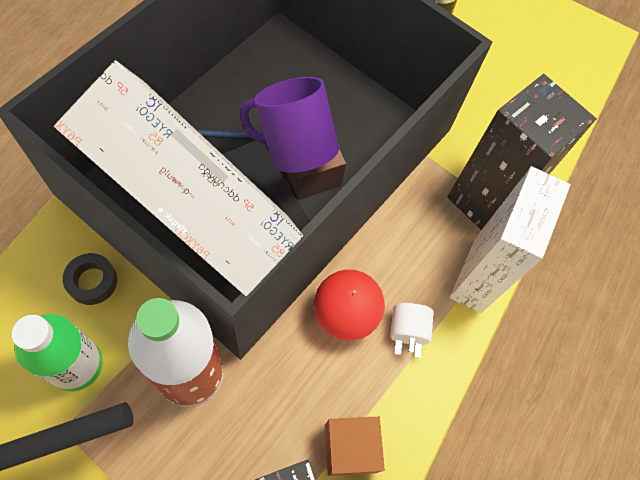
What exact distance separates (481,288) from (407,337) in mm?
95

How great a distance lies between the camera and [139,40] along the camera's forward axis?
665 millimetres

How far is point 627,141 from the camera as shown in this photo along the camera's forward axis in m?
1.635

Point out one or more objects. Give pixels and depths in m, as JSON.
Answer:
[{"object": "box", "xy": [511, 240], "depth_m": 0.559}]

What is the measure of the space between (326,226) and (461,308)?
0.745 feet

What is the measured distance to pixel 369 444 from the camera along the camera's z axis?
0.601 meters

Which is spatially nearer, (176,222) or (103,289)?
(176,222)

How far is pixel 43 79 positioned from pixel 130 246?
0.588 ft

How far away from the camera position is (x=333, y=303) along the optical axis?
0.638m

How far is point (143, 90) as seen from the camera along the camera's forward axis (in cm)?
49.0

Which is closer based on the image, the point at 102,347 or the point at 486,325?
the point at 102,347

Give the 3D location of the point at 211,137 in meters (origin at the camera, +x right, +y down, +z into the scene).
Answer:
(-0.136, -0.128, 0.777)

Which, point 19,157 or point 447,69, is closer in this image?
point 447,69

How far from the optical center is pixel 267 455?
63.8 centimetres

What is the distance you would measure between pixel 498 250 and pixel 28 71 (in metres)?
1.419

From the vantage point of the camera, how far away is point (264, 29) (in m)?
0.851

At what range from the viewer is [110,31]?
2.046 ft

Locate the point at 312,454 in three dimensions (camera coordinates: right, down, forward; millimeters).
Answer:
(-8, 222, 642)
